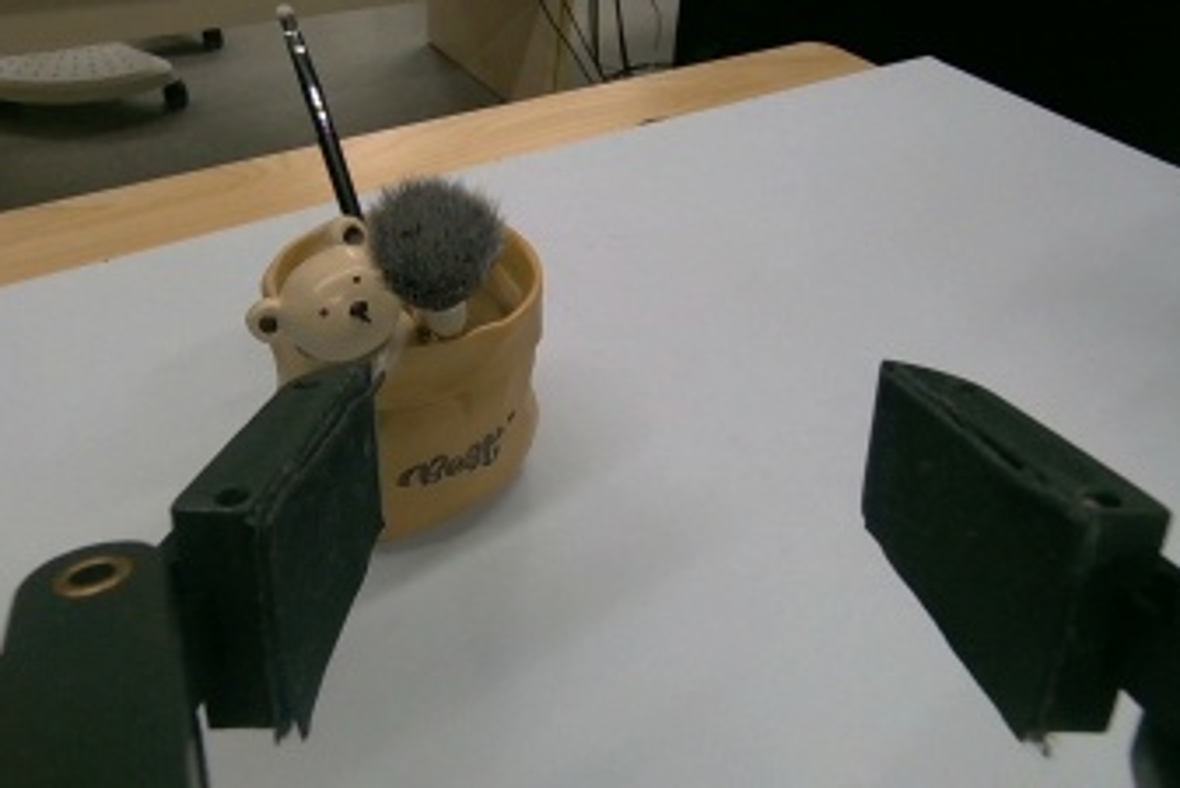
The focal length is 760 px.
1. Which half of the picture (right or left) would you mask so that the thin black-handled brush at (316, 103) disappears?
left
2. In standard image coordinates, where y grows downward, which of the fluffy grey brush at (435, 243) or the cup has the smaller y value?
the fluffy grey brush
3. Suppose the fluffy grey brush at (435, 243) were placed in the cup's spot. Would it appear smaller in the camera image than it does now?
yes
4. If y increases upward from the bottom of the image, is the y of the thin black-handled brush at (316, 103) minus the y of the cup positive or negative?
positive
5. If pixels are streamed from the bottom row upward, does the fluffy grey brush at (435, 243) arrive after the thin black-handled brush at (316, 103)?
no
